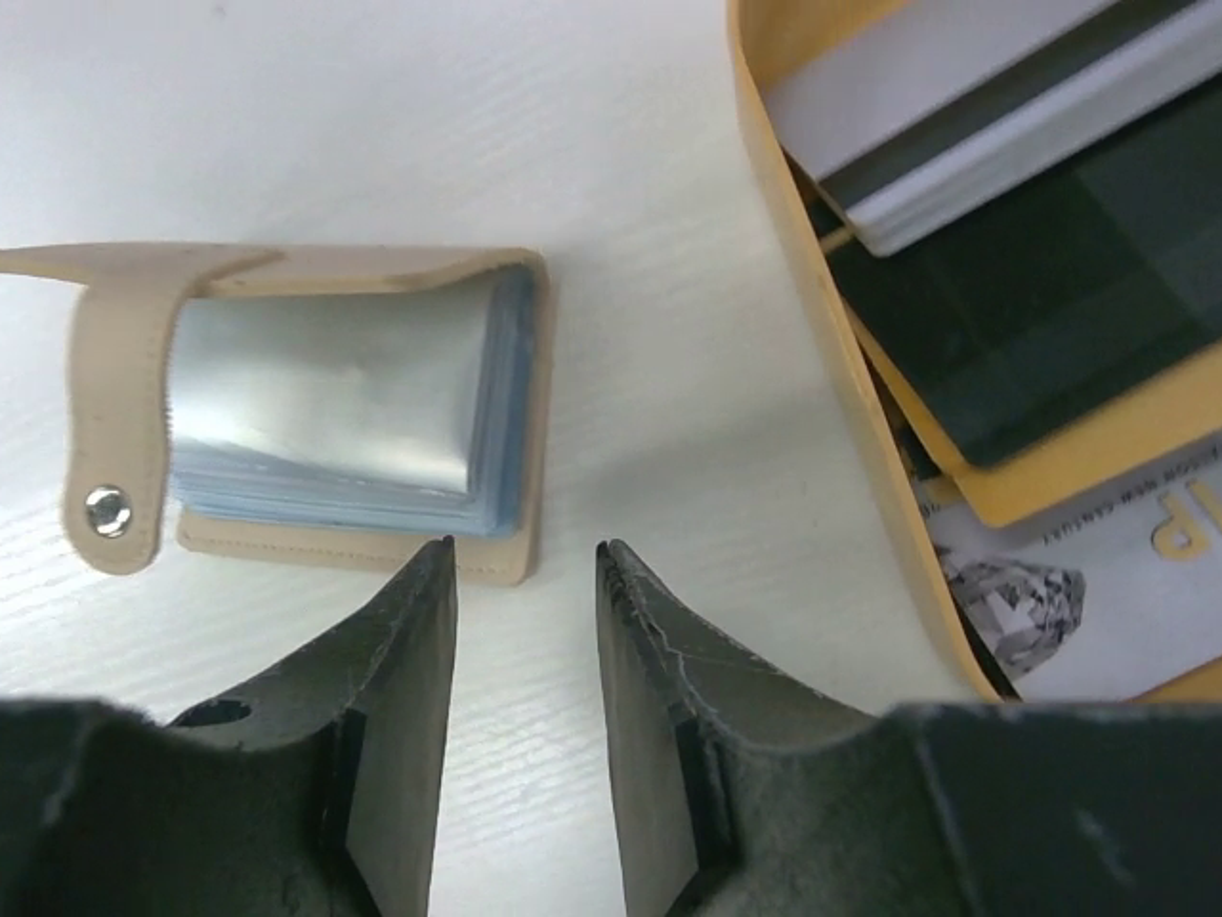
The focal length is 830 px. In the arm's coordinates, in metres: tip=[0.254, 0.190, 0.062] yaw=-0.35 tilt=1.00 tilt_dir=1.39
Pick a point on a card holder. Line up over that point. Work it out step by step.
Card holder: at (140, 277)
Spot straight below the gripper: (586, 549)
Offset right in the image ≈ -0.068 m
Offset up in the image ≈ 0.051 m
Image right, in the arm's axes = (cos(yaw), sin(yaw)) = (cos(-0.35), sin(-0.35)) = (0.939, -0.343)
Image up, in the arm's axes = (-sin(yaw), cos(yaw)) = (0.343, 0.939)
Move = offset right × image right + offset up × image up = -0.068 × (0.939, -0.343) + 0.051 × (0.343, 0.939) = (-0.046, 0.071) m
New position = tip + move = (0.254, 0.190) + (-0.046, 0.071) = (0.208, 0.261) m
Length of the move = √((-0.046)² + 0.071²) = 0.085 m
Lined up before moving (within 0.02 m)? 0.085 ≥ 0.02, so no
